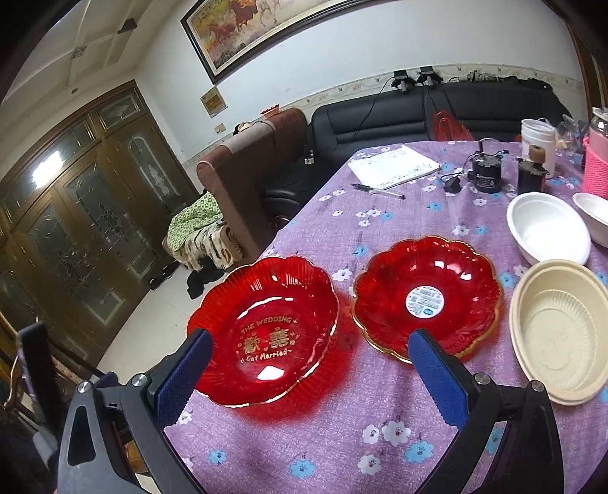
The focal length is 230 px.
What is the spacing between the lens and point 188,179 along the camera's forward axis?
9.325 ft

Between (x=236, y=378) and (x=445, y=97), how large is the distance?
1.53 m

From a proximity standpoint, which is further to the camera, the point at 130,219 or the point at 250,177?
the point at 130,219

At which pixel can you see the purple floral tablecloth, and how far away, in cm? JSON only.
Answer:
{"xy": [342, 437], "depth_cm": 16.2}

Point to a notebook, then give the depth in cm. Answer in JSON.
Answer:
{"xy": [393, 167], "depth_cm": 48.5}

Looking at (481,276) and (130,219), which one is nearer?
(481,276)

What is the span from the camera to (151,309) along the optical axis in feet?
6.77

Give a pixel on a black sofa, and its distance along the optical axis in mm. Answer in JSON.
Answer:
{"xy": [398, 116], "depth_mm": 1117}

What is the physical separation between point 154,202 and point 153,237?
1.482 ft

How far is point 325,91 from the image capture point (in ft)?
4.63

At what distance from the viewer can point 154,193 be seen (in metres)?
2.47

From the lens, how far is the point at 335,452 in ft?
0.50

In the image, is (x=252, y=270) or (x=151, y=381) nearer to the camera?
(x=151, y=381)

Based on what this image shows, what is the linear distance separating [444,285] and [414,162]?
357 mm

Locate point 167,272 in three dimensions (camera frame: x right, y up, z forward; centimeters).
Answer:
(-169.9, -12.9, 242.0)

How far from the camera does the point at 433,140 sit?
1.05 meters

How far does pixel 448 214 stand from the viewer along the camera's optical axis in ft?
1.02

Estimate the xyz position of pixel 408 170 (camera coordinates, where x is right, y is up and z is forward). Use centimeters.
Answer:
(21.4, 20.1, 45.5)

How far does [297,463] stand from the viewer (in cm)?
15.2

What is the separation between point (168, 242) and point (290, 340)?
7.401ft
